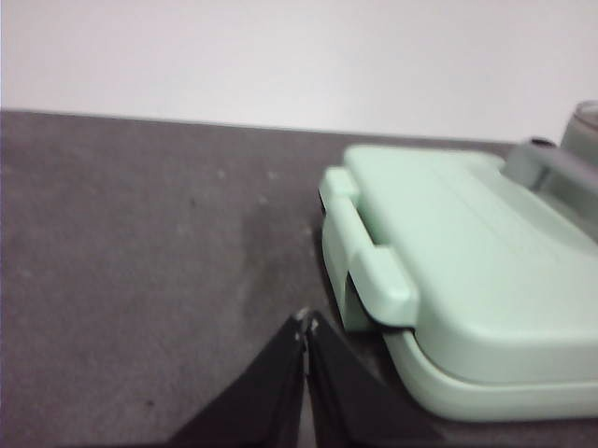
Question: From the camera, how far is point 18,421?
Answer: 8.8 in from the camera.

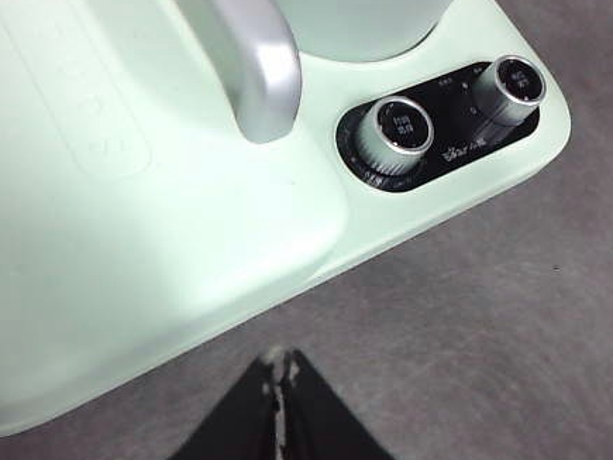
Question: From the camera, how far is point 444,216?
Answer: 12.5 in from the camera.

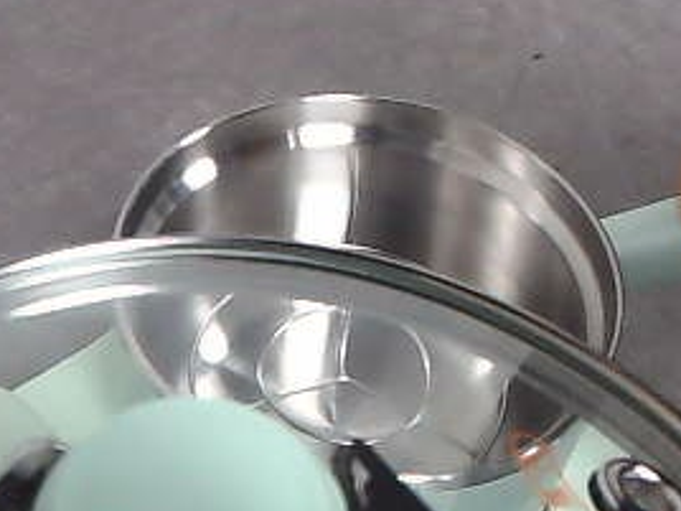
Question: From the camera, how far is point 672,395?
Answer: 20.3 in from the camera.

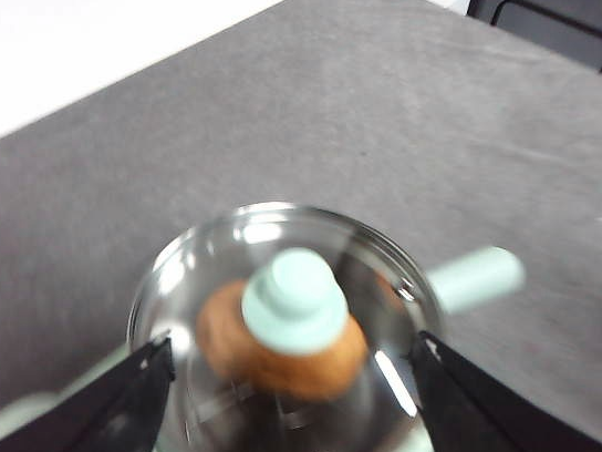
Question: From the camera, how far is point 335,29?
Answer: 28.1 in from the camera.

